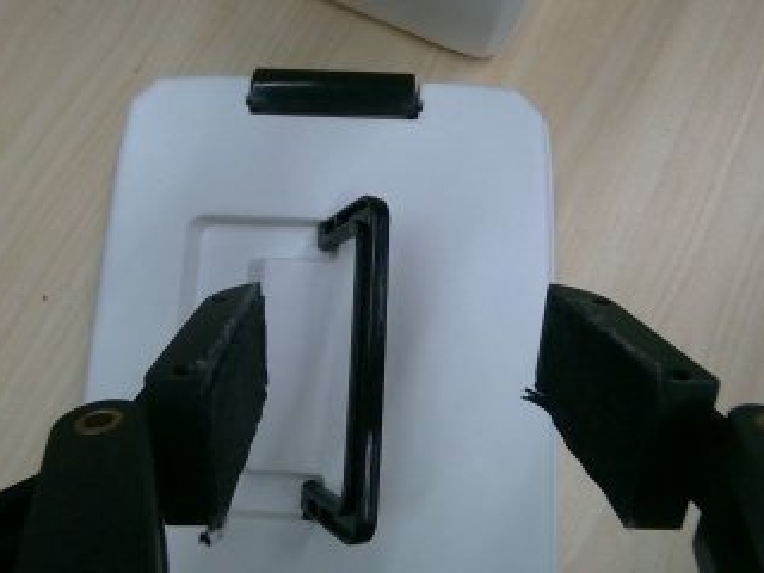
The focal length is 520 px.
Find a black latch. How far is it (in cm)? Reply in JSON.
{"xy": [330, 91], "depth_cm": 20.6}
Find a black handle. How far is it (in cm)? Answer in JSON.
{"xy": [371, 359], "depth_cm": 14.7}
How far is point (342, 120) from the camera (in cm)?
20.6
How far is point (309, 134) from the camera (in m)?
0.206
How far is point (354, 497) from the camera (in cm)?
15.1
